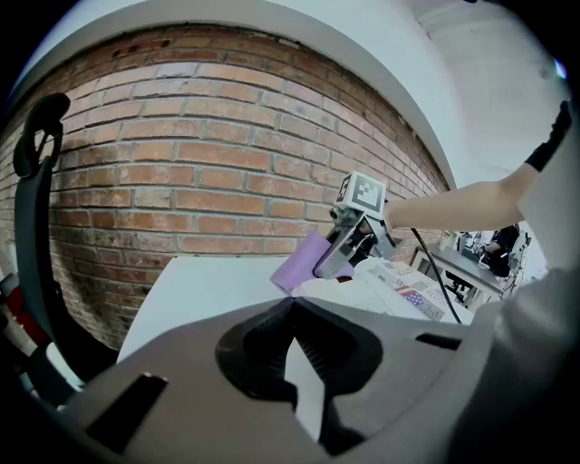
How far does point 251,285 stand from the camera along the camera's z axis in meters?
0.291

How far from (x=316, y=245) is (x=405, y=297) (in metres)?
0.324

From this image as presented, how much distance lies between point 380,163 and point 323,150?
301 mm

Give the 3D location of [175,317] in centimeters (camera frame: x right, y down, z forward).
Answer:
(-18.9, 14.1, 16.1)

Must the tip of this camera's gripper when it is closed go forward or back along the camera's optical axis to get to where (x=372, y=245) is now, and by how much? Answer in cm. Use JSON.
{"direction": "forward", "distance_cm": 11.1}

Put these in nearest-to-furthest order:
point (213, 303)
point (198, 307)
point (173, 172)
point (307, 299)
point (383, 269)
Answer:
point (307, 299)
point (198, 307)
point (213, 303)
point (173, 172)
point (383, 269)

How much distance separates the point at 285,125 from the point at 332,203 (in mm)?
282

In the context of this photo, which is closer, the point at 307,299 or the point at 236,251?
the point at 307,299

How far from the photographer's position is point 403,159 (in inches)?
21.38

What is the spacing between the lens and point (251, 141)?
0.303 m

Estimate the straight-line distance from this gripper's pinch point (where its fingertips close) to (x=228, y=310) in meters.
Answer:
0.180

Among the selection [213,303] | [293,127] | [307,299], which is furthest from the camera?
[293,127]

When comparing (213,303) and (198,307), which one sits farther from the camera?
(213,303)

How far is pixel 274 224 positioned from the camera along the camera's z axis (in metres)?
0.399

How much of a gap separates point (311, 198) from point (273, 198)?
0.122 metres

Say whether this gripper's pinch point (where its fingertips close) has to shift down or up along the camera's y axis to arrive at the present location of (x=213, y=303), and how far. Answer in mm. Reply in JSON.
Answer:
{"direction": "down", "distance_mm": 80}

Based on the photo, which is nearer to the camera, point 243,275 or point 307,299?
point 307,299

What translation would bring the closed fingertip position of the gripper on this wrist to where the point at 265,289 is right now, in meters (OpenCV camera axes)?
(-0.064, 0.077, 0.180)

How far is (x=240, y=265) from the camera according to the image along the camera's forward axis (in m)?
0.358

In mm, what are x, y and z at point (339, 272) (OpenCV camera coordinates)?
(85, 72, 229)

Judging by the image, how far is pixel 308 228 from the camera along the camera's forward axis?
450 mm

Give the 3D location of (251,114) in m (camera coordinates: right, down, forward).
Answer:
(-0.101, -0.298, 0.279)

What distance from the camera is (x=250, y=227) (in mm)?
375

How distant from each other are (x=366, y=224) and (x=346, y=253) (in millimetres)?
57

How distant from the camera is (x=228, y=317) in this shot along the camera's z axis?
6.8 cm

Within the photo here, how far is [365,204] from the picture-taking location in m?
0.200

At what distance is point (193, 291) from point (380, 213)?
37.4cm
